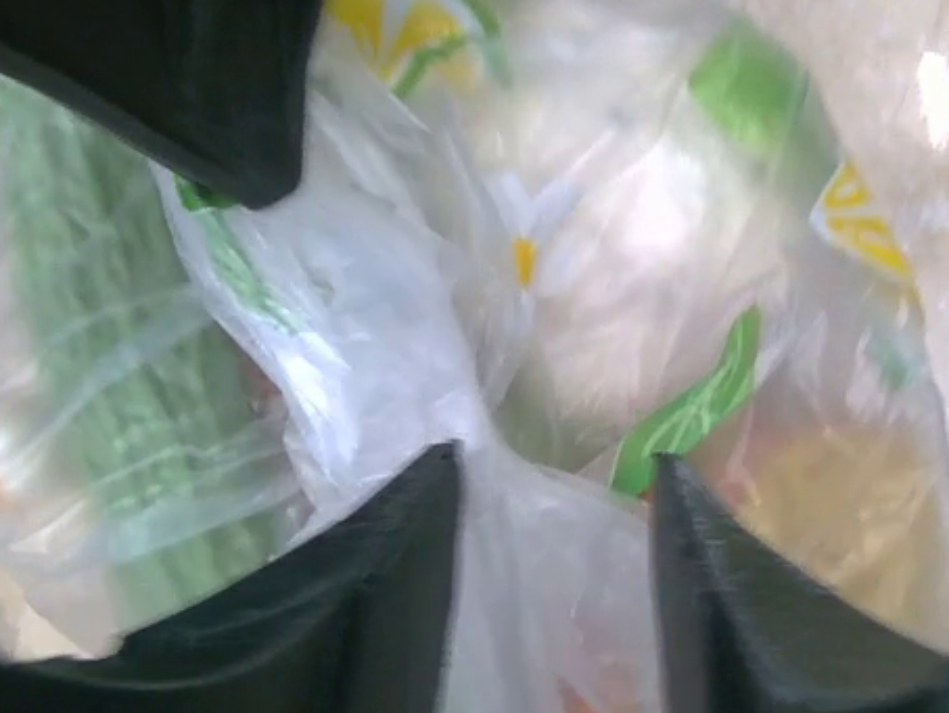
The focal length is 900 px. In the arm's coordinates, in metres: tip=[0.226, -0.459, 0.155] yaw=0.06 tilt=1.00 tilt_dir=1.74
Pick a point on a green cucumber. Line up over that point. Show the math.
Green cucumber: at (90, 339)
Spot straight below the gripper: (650, 465)
Error right in the picture ≈ -0.120 m
Error up in the picture ≈ 0.029 m
Picture right, in the arm's axes = (cos(yaw), sin(yaw)) = (cos(0.06), sin(0.06)) = (0.998, 0.060)
Picture up, in the arm's axes = (-sin(yaw), cos(yaw)) = (-0.060, 0.998)
Move = error right * picture right + error up * picture up = -0.120 * (0.998, 0.060) + 0.029 * (-0.060, 0.998) = (-0.121, 0.022) m
New position = tip + move = (0.226, -0.459) + (-0.121, 0.022) = (0.105, -0.437) m
Distance to move = sqrt((-0.121)^2 + 0.022^2) = 0.123 m
Lined up to begin with (within 0.02 m)? 0.123 >= 0.02, so no
